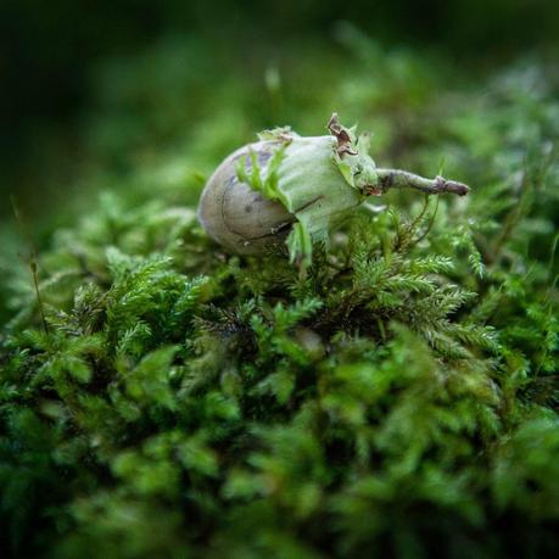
Q1. Is the nut shell at (242, 207) more than 3cm in width?
A1. no

Q2. the green husk at (313, 182), width
Use centimetres. Tell me briefly.
A2. Looks like 1.8cm.

